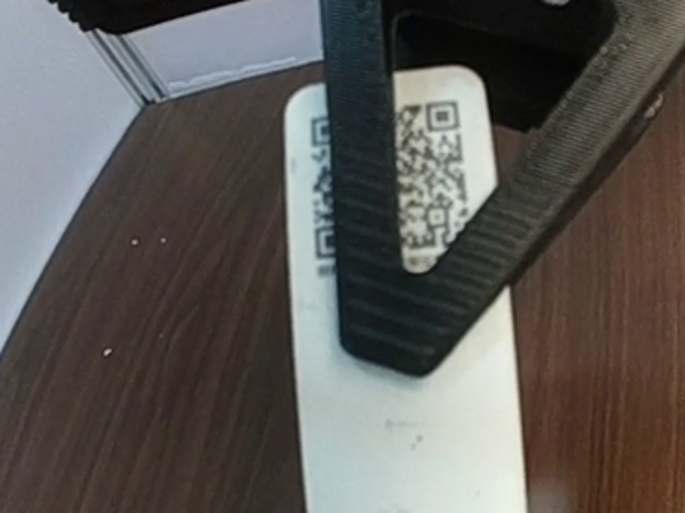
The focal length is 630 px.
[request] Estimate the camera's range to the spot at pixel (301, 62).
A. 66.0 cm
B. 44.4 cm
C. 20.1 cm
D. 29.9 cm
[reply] A
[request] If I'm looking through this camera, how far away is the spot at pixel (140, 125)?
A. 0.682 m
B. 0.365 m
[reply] A
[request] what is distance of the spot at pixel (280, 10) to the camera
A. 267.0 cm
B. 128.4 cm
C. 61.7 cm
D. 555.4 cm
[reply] C
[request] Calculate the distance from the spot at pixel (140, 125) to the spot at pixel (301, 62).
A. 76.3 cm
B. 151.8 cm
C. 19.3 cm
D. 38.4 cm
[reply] C
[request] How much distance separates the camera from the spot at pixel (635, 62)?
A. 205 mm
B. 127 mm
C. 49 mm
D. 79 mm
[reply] D
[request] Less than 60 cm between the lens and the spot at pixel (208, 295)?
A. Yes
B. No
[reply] A
